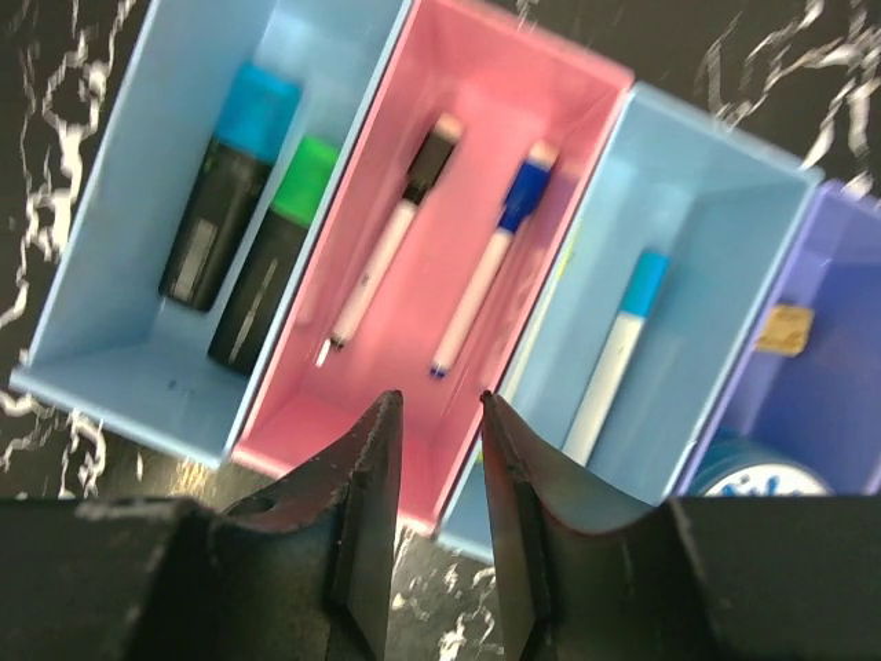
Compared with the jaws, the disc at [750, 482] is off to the right.
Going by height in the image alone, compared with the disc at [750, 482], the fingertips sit higher.
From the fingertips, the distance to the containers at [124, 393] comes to 12.2 centimeters.
